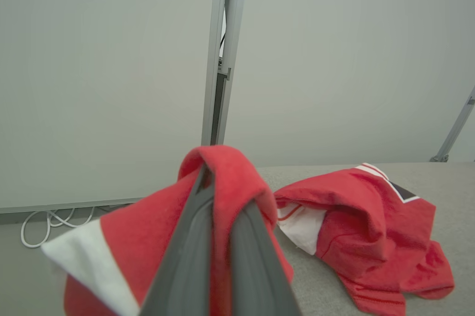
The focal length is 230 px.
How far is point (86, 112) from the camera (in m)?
0.572
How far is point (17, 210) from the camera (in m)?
0.640
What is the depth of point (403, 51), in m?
0.731
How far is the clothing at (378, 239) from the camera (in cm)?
22.3
